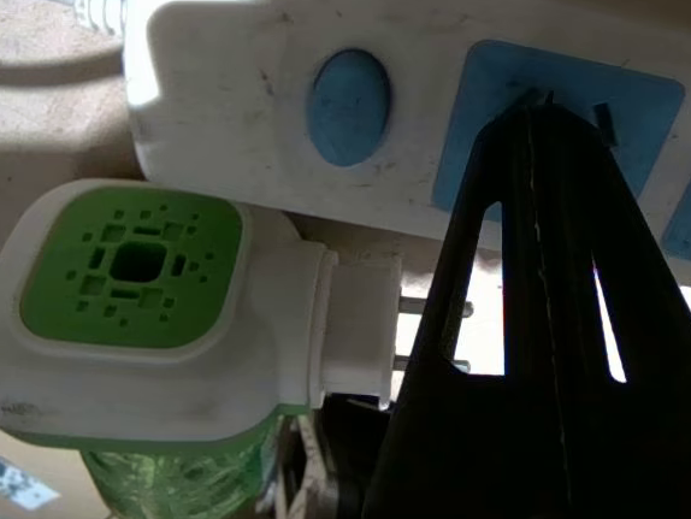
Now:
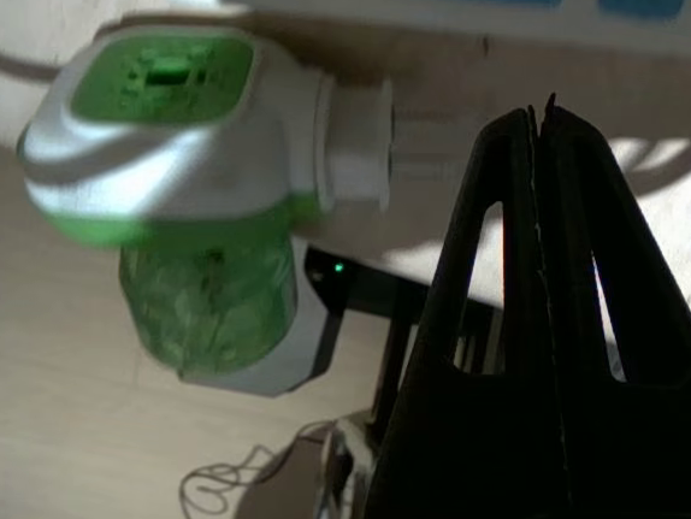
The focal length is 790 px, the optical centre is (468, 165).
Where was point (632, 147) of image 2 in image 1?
hidden
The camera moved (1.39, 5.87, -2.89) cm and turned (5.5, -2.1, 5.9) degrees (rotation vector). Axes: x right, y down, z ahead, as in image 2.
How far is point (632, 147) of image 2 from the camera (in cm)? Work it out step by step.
In image 1: hidden, so can't triangulate
Depth by eye ≈ 22.1 cm
